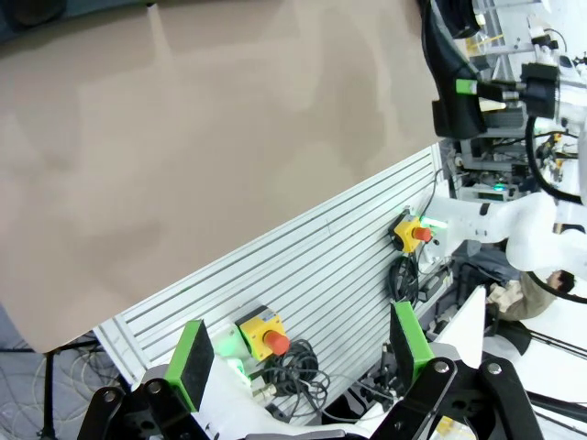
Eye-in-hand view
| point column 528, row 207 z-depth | 74 cm |
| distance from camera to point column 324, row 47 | 50 cm |
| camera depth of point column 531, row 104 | 40 cm |
